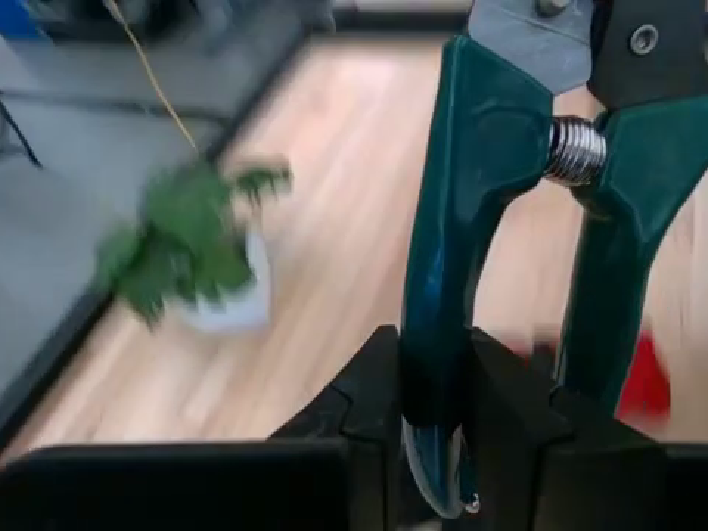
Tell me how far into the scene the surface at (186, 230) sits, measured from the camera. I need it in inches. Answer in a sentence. That's 12.6 inches.
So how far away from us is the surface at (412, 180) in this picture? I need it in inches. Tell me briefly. 18.8 inches from the camera.
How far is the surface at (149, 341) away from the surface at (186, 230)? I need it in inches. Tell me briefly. 6.5 inches
